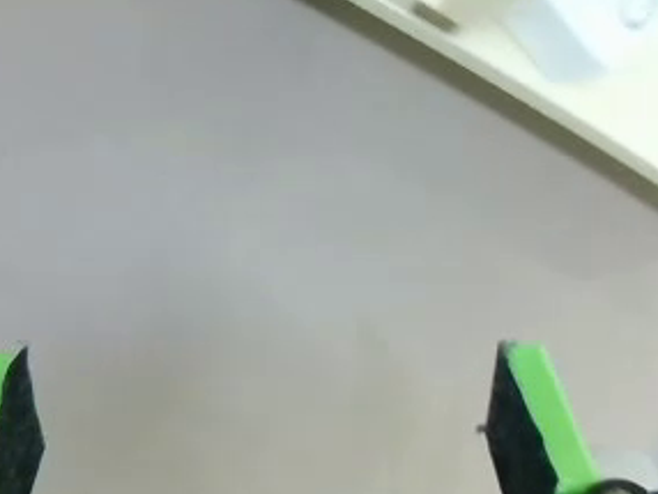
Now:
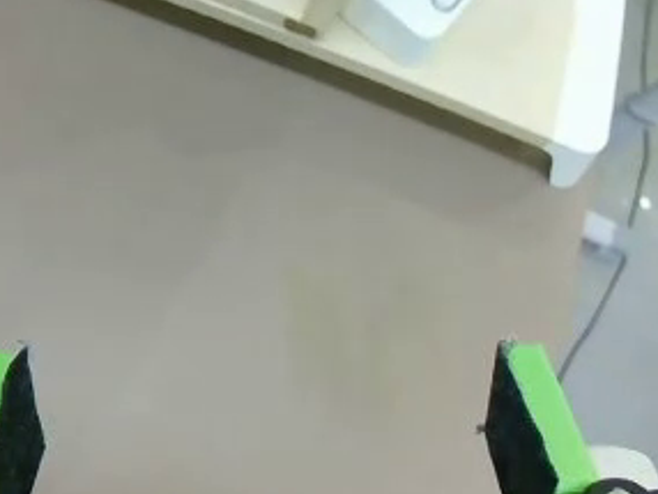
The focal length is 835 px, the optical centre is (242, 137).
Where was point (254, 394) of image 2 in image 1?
[300, 488]
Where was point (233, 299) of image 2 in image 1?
[289, 367]
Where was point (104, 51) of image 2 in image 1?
[152, 0]
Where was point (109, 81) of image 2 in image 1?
[154, 44]
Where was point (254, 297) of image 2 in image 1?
[316, 366]
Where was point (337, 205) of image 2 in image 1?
[436, 250]
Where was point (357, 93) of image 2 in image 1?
[481, 97]
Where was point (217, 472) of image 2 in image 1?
out of view
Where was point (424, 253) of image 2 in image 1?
[532, 322]
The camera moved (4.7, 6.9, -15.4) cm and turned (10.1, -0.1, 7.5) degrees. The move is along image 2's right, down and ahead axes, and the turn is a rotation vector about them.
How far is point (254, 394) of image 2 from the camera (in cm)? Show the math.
Same point in image 1: (300, 488)
Lens distortion: too large to triangulate
Estimated depth ≈ 49.3 cm
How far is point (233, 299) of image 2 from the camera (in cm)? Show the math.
Same point in image 1: (289, 367)
Lens distortion: too large to triangulate
Estimated depth ≈ 51.3 cm
